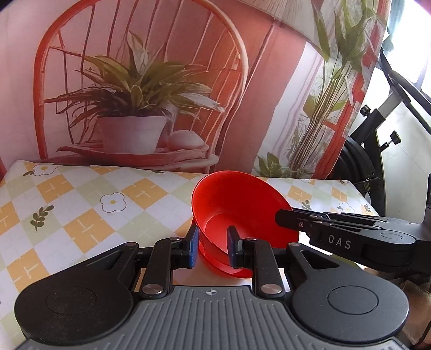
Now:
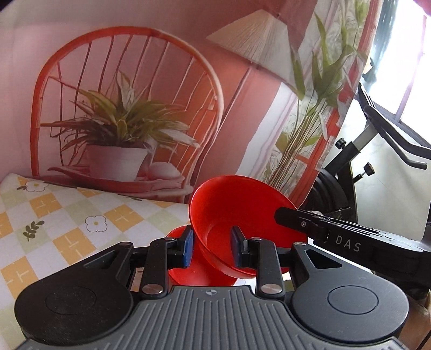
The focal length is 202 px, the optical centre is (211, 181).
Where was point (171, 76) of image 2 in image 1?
[189, 34]
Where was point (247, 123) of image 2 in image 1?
[273, 84]
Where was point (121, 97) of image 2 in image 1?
[133, 60]
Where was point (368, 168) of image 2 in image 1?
[394, 137]
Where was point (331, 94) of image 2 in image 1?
[355, 57]
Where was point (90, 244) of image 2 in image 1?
[107, 226]
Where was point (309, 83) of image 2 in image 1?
[334, 45]
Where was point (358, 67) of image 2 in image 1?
[379, 31]
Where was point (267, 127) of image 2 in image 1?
[294, 89]
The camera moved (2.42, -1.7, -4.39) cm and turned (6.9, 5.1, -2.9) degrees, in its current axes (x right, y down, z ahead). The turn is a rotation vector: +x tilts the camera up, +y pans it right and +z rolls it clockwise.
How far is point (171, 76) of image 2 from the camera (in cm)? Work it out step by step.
Same point in image 1: (189, 34)
Lens distortion: too large to triangulate
Depth ≈ 33.5 cm
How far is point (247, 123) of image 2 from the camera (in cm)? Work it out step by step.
Same point in image 1: (273, 84)
Lens distortion: too large to triangulate
Depth ≈ 48.6 cm
